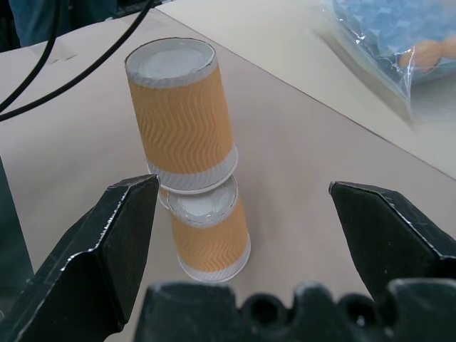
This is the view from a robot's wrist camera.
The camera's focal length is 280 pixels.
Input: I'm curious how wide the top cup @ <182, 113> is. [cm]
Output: Approx. 5.2 cm.
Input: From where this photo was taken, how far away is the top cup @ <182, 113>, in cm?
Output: Approx. 14.8 cm.
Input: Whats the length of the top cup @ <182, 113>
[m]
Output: Approx. 0.094 m.
